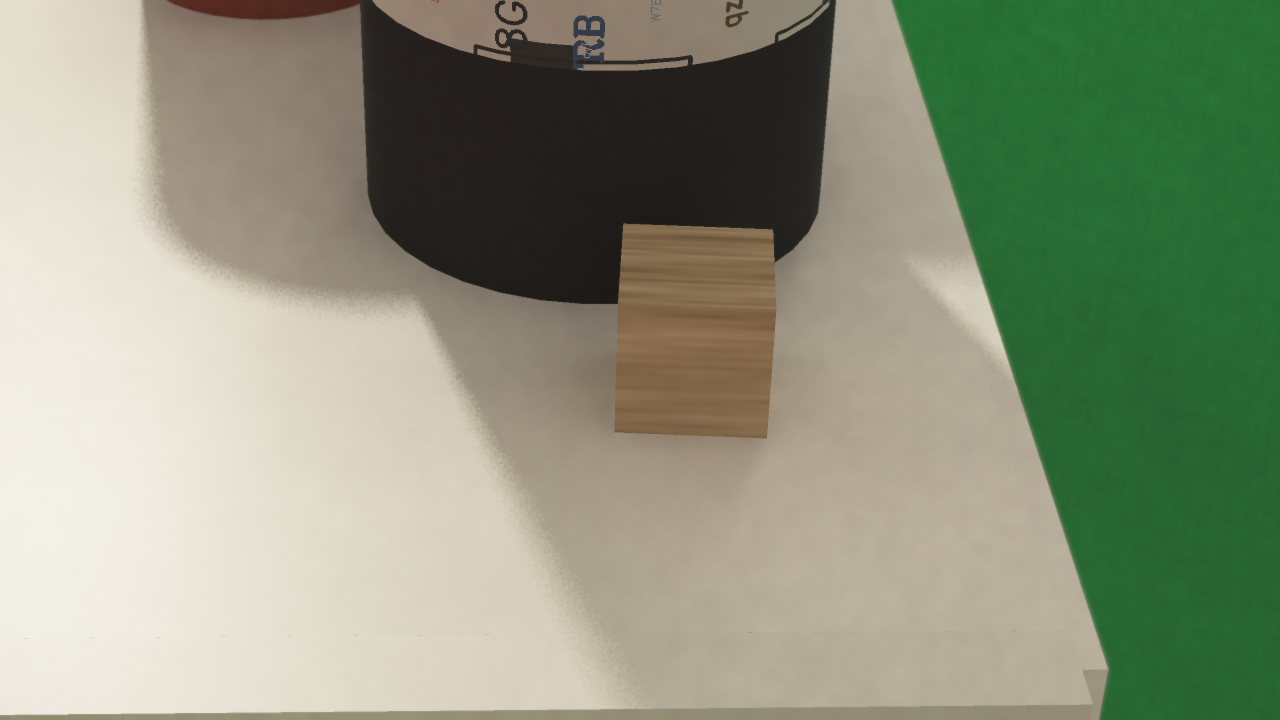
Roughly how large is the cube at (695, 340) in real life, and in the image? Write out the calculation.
Real span ≈ 3.0 cm
Endpoints: (692, 434), (700, 227)
Span in pixels = √((700 − 692)² + (434 − 227)²) = 207 px
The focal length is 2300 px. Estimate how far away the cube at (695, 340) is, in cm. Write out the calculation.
Distance from the camera = focal length × real span / span in pixels = 2300 × 3.0 / 207 = 33.3 cm
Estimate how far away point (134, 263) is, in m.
0.362
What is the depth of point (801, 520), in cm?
31.2
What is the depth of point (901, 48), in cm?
43.5
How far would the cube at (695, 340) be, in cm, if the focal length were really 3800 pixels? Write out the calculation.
Distance from the camera = focal length × real span / span in pixels = 3800 × 3.0 / 207 = 55.1 cm
